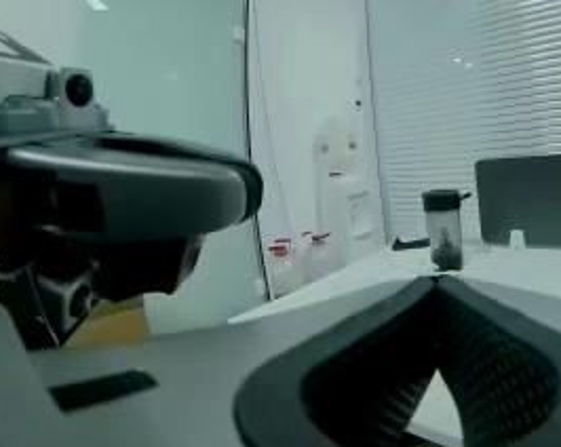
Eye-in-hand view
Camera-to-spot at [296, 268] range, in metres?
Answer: Looks like 2.2 meters.
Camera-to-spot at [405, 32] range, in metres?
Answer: Looks like 0.8 meters.
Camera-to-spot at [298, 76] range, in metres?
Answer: Looks like 2.2 meters.
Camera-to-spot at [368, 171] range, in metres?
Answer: Looks like 1.1 meters.
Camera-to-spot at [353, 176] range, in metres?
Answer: Looks like 2.4 meters.
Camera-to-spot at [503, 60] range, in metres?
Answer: Looks like 0.6 meters.
